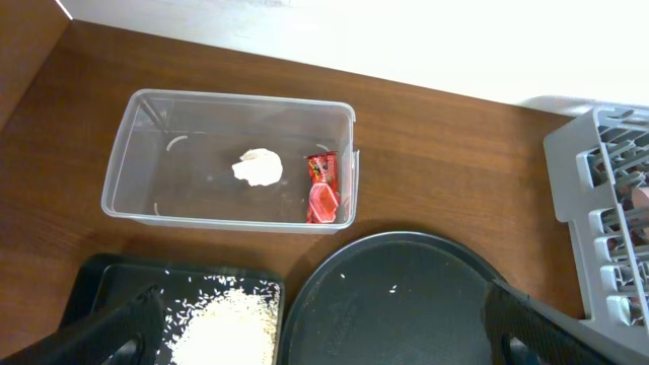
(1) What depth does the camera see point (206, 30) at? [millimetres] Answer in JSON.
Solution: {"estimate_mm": 592}
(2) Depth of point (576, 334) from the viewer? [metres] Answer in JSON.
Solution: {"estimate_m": 0.063}
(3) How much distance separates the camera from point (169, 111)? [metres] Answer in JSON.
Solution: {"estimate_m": 0.498}
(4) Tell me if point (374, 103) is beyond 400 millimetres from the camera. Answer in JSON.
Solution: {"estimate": true}
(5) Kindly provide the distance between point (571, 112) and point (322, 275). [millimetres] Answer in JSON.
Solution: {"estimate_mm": 557}
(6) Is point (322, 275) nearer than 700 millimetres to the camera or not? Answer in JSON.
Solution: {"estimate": true}
